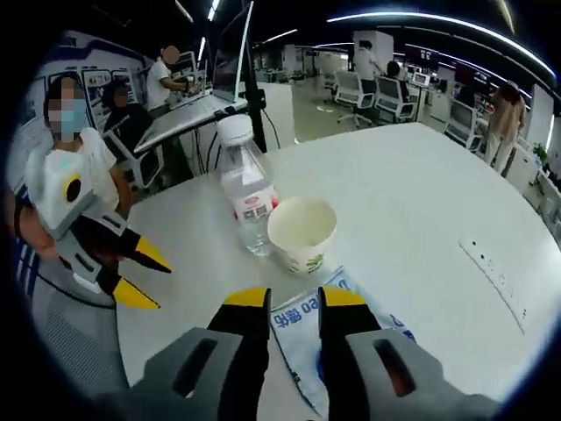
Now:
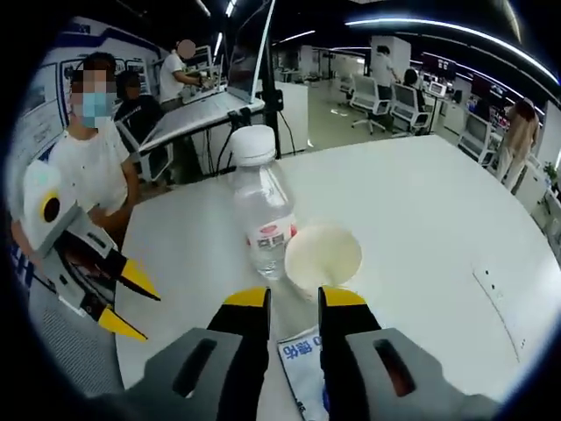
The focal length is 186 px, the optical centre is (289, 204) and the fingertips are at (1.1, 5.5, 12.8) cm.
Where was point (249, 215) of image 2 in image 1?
[234, 189]
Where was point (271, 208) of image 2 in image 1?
[252, 182]
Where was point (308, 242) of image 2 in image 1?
[288, 212]
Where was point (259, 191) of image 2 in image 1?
[241, 168]
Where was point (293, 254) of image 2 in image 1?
[275, 224]
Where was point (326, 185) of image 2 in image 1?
[308, 171]
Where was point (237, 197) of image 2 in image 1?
[225, 176]
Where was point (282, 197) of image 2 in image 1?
[261, 172]
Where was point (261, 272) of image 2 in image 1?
[251, 249]
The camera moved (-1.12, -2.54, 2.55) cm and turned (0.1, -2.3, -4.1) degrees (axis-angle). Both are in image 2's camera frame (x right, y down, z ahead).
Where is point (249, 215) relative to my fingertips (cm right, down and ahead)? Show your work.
In image 1: (234, 189)
Lens distortion: small
Without the rotation = (234, 189) rotated by (-0.1, 2.3, 4.1) degrees = (243, 186)
Disparity in y = 186 − 215 = -29 px
Pixels from centre = 186 − 204 = -18 px
Depth = (focal length × move down − pixels from centre × move ahead) ÷ disparity = (186 × (-2.54) − (-18) × 2.55) ÷ (-29) = (-472.44 − (-45.9)) ÷ (-29) = -426.54 ÷ (-29) = 14.7 cm
Right of the camera = (x − centre x) × depth ÷ focal length = (249 − 289) × 14.7 ÷ 186 = -3.2 cm
Down from the camera = (y − centre y) × depth ÷ focal length = (215 − 204) × 14.7 ÷ 186 = 0.9 cm
From the fingertips = (right, down, depth) − fingertips = (-3.2, 0.9, 14.7) − (1.1, 5.5, 12.8) = (-4.3, -4.6, 1.9) cm
Between the fingers? no
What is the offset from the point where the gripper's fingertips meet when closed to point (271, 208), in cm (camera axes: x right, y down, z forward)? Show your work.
In image 1: (252, 182)
Lens distortion: small
Without the rotation = (252, 182) rotated by (-0.1, 2.3, 4.1) degrees = (261, 180)
Disparity in y = 180 − 208 = -28 px
Pixels from centre = 180 − 204 = -24 px
Depth = (focal length × move down − pixels from centre × move ahead) ÷ disparity = (186 × (-2.54) − (-24) × 2.55) ÷ (-28) = (-472.44 − (-61.2)) ÷ (-28) = -411.24 ÷ (-28) = 14.7 cm
Right of the camera = (x − centre x) × depth ÷ focal length = (271 − 289) × 14.7 ÷ 186 = -1.4 cm
Down from the camera = (y − centre y) × depth ÷ focal length = (208 − 204) × 14.7 ÷ 186 = 0.3 cm
From the fingertips = (right, down, depth) − fingertips = (-1.4, 0.3, 14.7) − (1.1, 5.5, 12.8) = (-2.5, -5.2, 1.9) cm
Between the fingers? no
